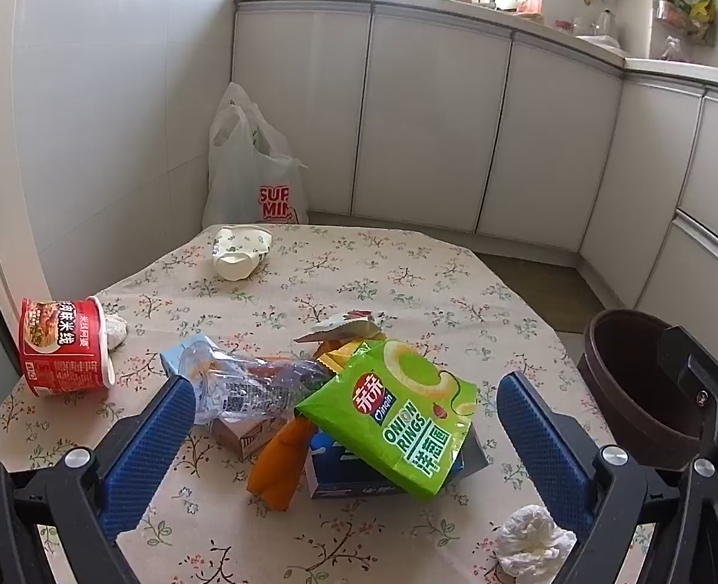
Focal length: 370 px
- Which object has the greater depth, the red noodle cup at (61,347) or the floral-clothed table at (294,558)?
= red noodle cup
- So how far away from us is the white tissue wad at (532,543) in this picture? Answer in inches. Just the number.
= 7.7
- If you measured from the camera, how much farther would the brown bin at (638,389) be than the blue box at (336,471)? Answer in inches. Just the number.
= 9.7
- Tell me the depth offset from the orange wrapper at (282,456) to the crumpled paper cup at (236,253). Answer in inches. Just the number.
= 9.7
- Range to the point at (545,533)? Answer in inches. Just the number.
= 7.7
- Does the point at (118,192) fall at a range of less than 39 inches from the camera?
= yep
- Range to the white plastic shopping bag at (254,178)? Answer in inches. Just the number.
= 34.6
